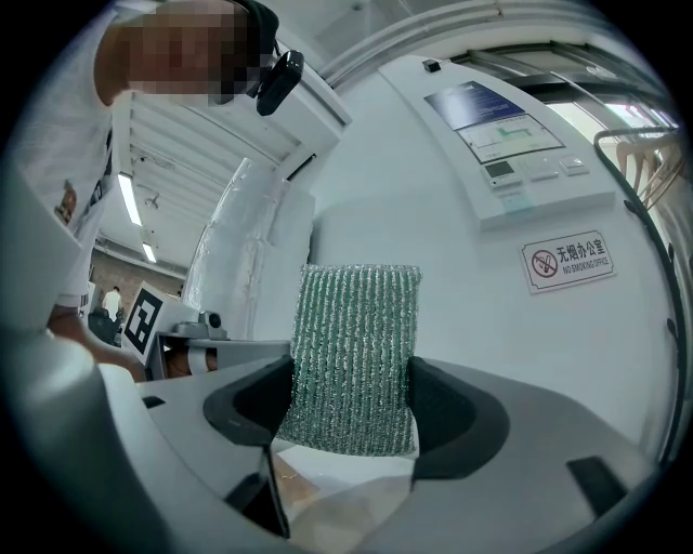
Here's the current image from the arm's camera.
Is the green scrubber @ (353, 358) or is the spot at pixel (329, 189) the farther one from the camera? the spot at pixel (329, 189)
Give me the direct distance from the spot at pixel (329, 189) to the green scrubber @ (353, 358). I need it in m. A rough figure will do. 0.92 meters
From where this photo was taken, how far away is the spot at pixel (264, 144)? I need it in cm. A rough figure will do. 120 centimeters
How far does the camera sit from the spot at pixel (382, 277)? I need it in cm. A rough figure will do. 10 centimeters
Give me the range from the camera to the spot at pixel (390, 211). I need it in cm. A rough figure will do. 54 centimeters
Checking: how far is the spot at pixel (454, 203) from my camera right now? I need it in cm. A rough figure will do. 40 centimeters
